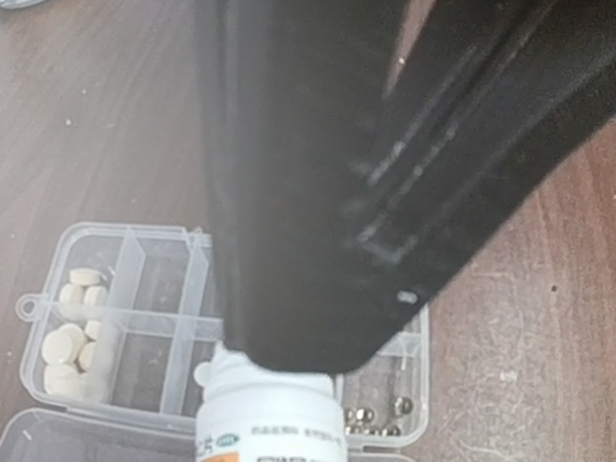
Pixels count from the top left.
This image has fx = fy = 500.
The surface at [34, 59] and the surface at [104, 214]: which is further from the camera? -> The surface at [34, 59], it's more distant.
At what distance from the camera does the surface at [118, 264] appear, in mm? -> About 168 mm from the camera.
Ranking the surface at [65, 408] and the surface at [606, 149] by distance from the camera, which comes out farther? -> That would be the surface at [606, 149].
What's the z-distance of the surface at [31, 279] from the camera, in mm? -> Depth: 174 mm.
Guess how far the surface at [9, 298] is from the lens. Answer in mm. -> 169 mm, roughly.
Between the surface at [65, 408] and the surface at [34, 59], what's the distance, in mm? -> ~207 mm
